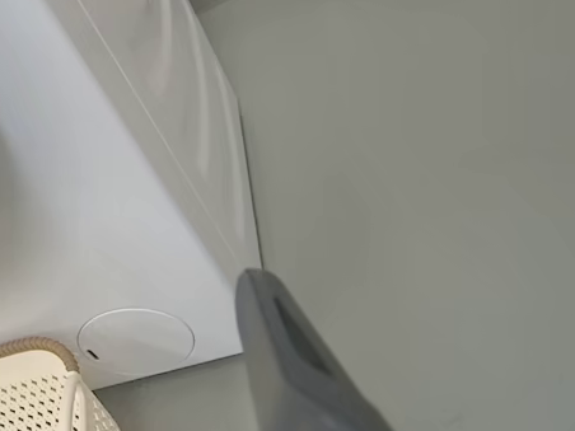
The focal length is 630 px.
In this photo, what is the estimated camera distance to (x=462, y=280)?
0.583 meters

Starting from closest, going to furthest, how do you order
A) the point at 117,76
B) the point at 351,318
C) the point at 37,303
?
the point at 117,76
the point at 37,303
the point at 351,318

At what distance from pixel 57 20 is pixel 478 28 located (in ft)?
1.898

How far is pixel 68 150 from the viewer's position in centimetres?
39.2

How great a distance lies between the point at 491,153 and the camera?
0.665 meters

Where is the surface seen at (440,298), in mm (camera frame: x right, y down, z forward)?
(119, 68, 576)

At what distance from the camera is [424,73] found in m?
0.773

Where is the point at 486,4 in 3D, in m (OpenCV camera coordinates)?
(0.224, -0.248, 0.816)

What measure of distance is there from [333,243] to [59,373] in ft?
0.960

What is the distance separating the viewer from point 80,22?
36.6 cm

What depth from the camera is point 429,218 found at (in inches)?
25.11

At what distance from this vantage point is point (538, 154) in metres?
0.645

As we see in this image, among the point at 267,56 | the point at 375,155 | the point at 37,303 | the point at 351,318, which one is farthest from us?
the point at 267,56

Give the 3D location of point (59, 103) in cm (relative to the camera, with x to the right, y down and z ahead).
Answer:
(-13.9, -6.9, 36.6)

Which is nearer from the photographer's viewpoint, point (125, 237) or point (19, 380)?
point (125, 237)

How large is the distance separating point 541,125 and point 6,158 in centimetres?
49.8

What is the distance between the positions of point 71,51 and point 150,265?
0.634ft

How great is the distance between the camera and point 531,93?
2.297ft

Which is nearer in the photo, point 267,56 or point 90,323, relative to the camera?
point 90,323

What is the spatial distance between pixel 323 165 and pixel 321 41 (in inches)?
9.58

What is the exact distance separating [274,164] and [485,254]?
10.01 inches

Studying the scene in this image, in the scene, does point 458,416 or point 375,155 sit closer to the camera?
point 458,416

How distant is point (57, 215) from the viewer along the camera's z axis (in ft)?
1.409
